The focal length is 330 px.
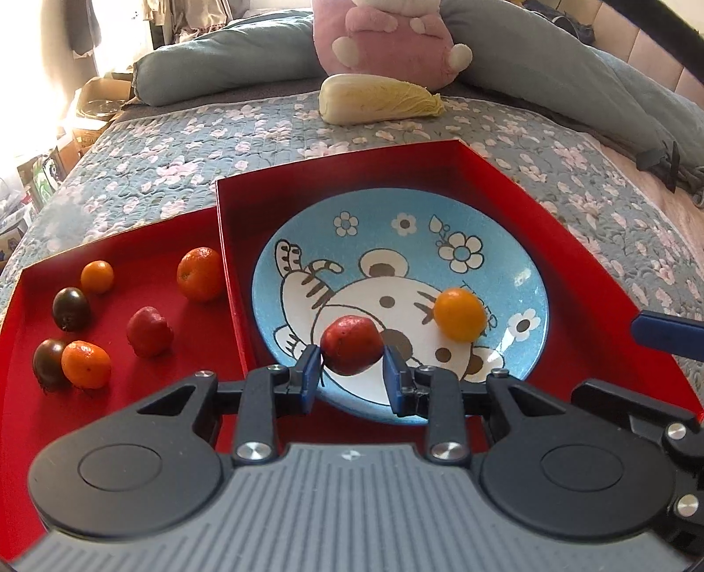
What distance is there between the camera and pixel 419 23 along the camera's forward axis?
0.49 m

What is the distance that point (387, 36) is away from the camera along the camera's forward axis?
497mm

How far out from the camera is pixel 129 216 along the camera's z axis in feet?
1.01

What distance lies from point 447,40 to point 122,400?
77.2 centimetres

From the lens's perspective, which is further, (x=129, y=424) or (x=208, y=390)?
(x=208, y=390)

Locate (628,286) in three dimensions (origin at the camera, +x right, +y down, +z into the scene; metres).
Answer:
(0.288, 0.010, 0.254)

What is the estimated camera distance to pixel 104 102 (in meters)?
1.31

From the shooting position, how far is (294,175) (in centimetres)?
25.9

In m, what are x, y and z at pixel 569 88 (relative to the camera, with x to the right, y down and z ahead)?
(0.490, -0.428, 0.533)

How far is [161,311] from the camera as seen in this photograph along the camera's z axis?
0.732ft

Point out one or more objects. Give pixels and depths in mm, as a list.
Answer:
- blue tiger plate (519,259): 229 mm
- floral quilt (176,145): 428 mm
- red fruit (351,345): 141 mm
- napa cabbage (378,103): 441 mm
- grey-blue bolster (220,61): 554 mm
- orange fruit (460,314): 197 mm

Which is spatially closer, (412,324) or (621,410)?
(621,410)

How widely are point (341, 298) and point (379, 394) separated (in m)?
0.08

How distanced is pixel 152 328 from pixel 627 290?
0.42 m

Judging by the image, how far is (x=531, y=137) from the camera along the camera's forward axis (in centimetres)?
46.1

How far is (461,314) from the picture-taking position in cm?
19.7

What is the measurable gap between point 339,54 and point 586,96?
55.6 cm

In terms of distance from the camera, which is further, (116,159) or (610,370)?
(116,159)
